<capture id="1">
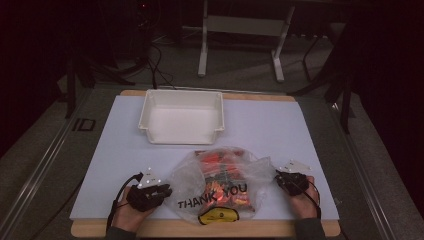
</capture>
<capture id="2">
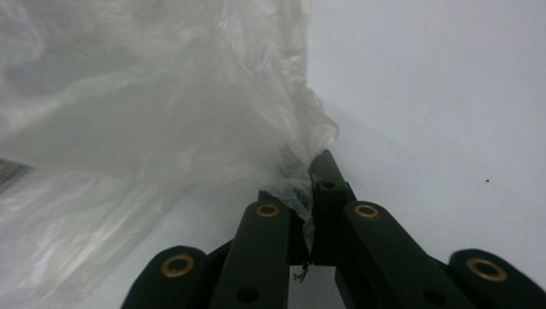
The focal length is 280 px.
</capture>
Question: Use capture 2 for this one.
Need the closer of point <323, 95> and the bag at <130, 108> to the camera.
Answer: the bag at <130, 108>

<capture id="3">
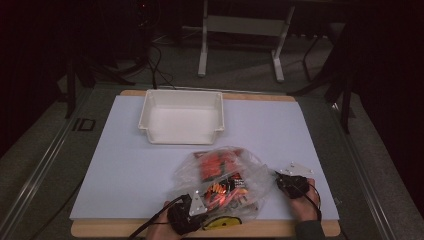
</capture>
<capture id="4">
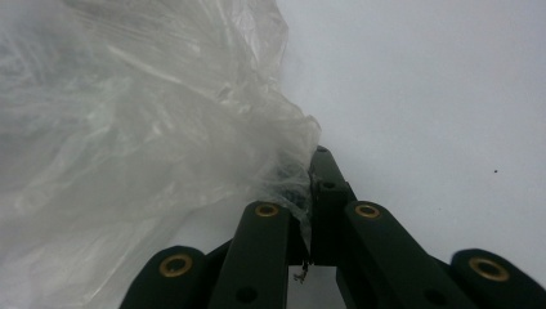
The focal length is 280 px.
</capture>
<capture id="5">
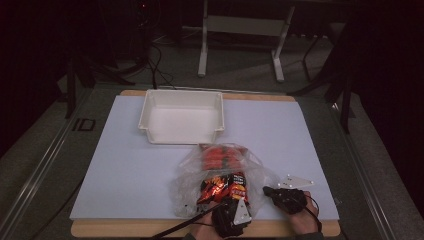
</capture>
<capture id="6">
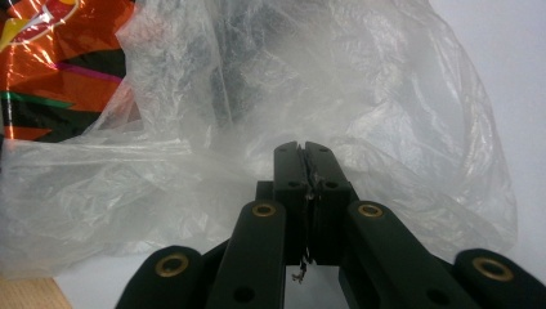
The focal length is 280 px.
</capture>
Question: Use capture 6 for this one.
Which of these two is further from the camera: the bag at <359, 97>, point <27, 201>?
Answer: the bag at <359, 97>

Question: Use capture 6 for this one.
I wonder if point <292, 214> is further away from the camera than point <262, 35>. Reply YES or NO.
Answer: NO

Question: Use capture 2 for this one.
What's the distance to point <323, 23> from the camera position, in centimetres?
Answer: approximately 17.4 cm

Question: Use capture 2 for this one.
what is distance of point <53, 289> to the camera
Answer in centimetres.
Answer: approximately 8.4 cm

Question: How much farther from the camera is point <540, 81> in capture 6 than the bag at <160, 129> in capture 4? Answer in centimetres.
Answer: 2.9 cm

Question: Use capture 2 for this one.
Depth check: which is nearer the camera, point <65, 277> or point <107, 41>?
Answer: point <65, 277>

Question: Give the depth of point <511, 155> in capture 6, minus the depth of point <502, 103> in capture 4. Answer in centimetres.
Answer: -2.3 cm

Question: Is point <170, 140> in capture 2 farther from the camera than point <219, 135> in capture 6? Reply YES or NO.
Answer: NO

